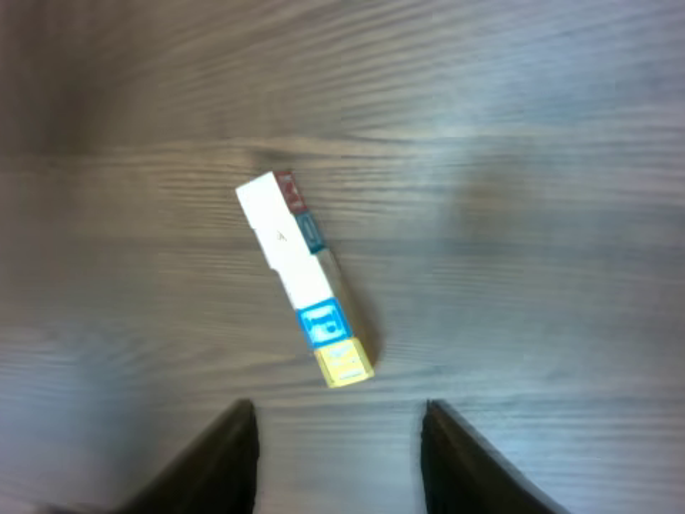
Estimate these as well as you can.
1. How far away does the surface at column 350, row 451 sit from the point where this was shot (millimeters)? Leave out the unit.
362
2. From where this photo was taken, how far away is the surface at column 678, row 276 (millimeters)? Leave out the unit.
270
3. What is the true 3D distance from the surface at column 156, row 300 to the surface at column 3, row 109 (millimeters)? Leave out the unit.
216
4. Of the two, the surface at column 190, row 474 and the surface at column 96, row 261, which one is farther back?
surface at column 96, row 261
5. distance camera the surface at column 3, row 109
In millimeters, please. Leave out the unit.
396
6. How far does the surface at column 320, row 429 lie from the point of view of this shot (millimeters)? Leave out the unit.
366
